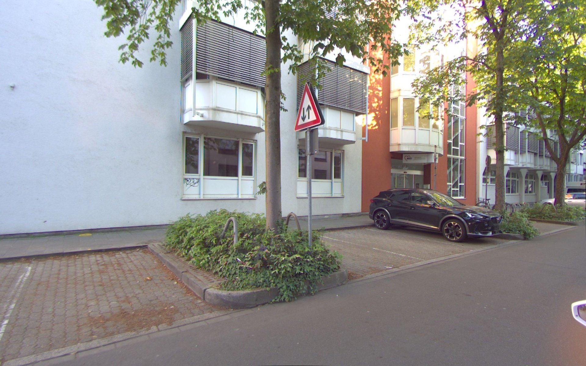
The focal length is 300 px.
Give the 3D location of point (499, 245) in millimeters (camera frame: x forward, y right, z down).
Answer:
(8169, 5543, 1589)

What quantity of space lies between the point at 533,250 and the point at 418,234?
3.01m

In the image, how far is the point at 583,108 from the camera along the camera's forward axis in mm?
15755

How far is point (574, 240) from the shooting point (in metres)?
9.16

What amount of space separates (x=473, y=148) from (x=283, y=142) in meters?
17.9

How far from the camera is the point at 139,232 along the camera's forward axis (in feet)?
27.9

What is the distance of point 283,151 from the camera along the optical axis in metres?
12.2

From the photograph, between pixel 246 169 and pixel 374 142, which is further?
pixel 374 142

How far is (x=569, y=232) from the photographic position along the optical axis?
10.9 m

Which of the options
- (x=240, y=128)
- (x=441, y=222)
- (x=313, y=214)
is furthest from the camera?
(x=313, y=214)

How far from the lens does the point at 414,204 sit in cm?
1020

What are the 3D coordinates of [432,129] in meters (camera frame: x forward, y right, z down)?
(16.84, 7.68, -2.99)

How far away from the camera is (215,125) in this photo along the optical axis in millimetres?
10306

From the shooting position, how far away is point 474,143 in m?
23.1

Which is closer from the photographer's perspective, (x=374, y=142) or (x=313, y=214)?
(x=313, y=214)

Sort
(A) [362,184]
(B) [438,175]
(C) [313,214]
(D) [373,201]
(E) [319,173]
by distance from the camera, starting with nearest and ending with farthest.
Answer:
1. (D) [373,201]
2. (C) [313,214]
3. (A) [362,184]
4. (E) [319,173]
5. (B) [438,175]

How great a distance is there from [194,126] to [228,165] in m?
4.12

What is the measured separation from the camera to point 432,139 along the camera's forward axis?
16844mm

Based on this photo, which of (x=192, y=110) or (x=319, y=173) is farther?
(x=319, y=173)

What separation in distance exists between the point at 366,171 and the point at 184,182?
9.32 m

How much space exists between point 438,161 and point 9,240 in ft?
68.8

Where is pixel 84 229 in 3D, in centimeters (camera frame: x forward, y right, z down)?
(824, -577, 118)

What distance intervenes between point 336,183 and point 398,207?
13.1ft
